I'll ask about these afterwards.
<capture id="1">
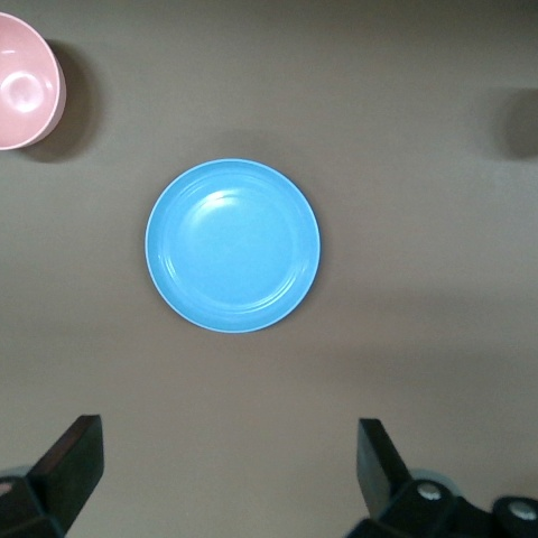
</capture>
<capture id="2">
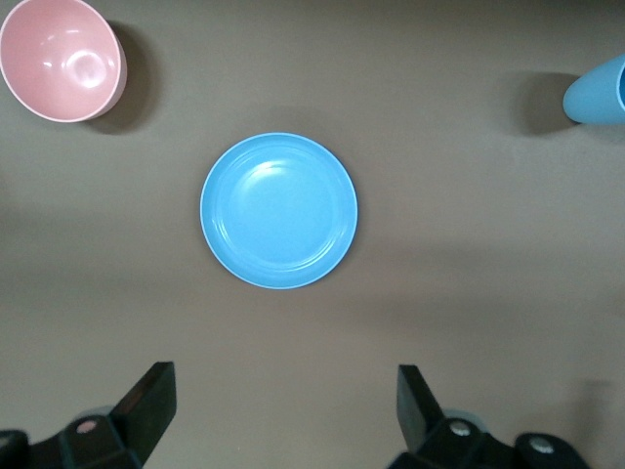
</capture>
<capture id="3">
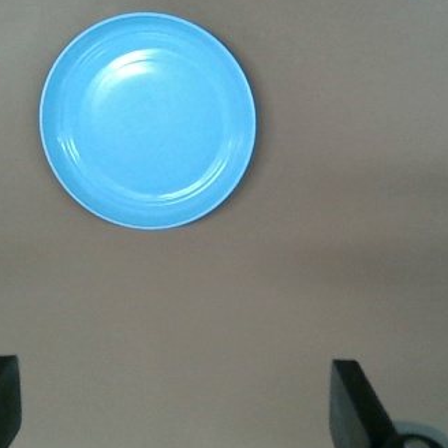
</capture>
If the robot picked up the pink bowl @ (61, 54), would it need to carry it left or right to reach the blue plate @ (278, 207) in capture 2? right
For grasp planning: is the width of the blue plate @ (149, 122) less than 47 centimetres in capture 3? yes
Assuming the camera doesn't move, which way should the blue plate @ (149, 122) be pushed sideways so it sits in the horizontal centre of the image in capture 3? right
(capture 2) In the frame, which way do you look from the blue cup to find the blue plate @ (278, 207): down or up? down
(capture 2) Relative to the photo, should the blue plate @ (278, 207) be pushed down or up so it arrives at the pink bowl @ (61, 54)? up
